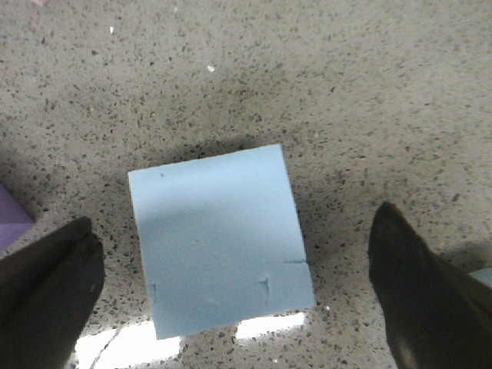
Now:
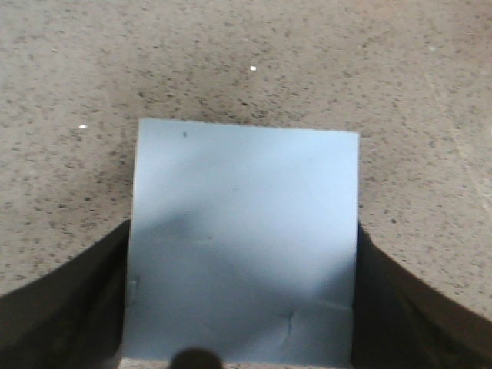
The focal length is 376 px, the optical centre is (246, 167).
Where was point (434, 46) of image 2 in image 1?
out of view
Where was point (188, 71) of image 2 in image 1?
[459, 135]
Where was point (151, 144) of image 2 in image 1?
moved
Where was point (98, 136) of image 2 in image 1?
[362, 183]
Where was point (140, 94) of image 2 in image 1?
[408, 148]
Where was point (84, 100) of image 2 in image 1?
[355, 144]
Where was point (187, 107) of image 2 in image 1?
[452, 171]
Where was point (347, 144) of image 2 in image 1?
moved
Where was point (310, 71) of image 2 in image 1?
out of view
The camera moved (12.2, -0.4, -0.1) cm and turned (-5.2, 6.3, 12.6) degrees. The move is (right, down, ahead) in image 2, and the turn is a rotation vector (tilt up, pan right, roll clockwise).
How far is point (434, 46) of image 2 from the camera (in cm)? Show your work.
Match in image 1: out of view, so can't triangulate
Depth ≈ 25.2 cm
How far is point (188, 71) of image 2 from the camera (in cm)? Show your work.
Match in image 1: (459, 135)
Lens distortion: small
Corrected for the turn = (459, 135) rotated by (5.2, -6.3, -12.6) degrees = (396, 63)
Shift in x = 396 - 188 = 208 px
Pixels from centre = 396 - 246 = 150 px
Depth = (focal length · move right - pixels from centre · move ahead) / shift = (376 · 12.2 - 150 · (-0.1)) / 208 = (4587.2 - (-15)) / 208 = 4602.2 / 208 = 22.1 cm
